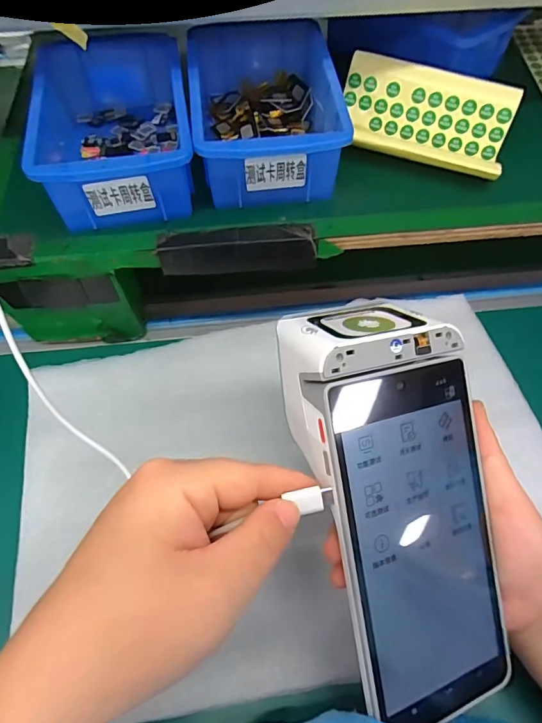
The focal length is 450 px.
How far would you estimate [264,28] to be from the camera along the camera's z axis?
33.8cm

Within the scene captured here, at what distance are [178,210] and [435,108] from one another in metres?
0.200

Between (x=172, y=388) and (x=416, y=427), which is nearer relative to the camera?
(x=416, y=427)

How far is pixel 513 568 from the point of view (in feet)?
0.732

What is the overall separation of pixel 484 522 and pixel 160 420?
0.230 meters

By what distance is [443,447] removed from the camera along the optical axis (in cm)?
21.6

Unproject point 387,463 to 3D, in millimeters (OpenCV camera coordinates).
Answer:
(53, 46, 204)

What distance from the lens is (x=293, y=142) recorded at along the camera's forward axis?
0.279m

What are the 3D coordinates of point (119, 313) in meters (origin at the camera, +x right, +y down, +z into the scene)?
(-0.120, -0.038, 0.356)

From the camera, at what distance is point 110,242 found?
0.305 m

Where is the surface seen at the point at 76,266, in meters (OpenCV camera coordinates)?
(-0.129, -0.063, 0.299)

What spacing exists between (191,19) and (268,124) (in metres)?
0.088

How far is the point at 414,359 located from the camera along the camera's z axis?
208 millimetres

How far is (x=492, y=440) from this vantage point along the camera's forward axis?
22.7 cm

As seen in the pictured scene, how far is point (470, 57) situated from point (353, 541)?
0.361 metres

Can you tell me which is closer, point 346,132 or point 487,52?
point 346,132

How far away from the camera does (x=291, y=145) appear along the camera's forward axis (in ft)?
0.920

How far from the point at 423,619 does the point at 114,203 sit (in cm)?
30.0

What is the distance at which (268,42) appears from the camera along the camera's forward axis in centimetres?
34.5

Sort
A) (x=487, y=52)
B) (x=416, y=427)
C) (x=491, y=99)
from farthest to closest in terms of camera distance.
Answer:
(x=487, y=52), (x=491, y=99), (x=416, y=427)

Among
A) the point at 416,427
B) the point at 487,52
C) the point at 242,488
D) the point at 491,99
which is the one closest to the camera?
the point at 242,488

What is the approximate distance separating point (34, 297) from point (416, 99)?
1.022 ft
